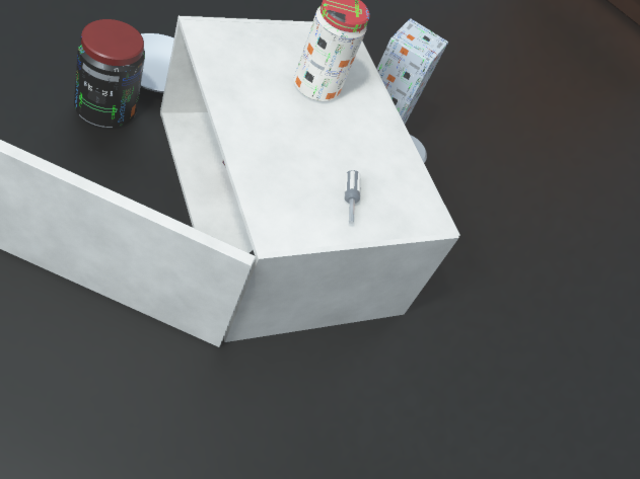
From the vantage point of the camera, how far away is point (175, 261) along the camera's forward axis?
0.84 meters

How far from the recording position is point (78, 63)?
1033mm

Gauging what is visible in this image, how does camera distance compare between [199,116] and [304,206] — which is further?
[199,116]

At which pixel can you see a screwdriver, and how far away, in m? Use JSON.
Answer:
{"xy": [352, 191], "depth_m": 0.887}

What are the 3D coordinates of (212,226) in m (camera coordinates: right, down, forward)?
(-0.146, -0.018, 1.042)

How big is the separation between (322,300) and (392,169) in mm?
186

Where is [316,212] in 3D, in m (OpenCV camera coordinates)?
(-0.003, -0.032, 0.877)

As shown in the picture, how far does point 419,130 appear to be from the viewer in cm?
130.5

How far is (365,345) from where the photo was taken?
100.7 centimetres

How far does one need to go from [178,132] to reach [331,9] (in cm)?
33.9

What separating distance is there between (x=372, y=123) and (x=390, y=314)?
262mm

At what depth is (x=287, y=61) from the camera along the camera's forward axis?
1.02 meters

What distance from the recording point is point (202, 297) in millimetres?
875

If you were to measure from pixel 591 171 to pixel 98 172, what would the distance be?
867 mm

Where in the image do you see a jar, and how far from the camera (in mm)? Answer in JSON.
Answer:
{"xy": [331, 47], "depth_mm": 919}

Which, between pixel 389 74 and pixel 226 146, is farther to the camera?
pixel 389 74

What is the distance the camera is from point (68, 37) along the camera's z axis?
3.895 ft

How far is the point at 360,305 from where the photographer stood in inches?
38.87
